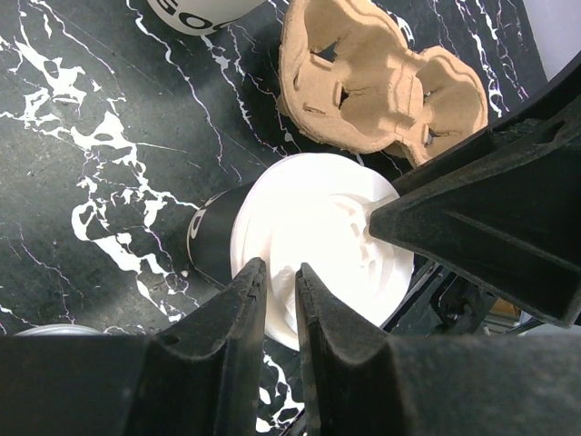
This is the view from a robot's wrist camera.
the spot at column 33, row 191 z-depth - 206 millimetres
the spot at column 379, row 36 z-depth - 288 millimetres
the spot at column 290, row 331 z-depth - 155 millimetres
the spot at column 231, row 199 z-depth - 222 millimetres
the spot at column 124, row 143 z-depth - 231 millimetres
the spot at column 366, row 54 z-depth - 303 millimetres
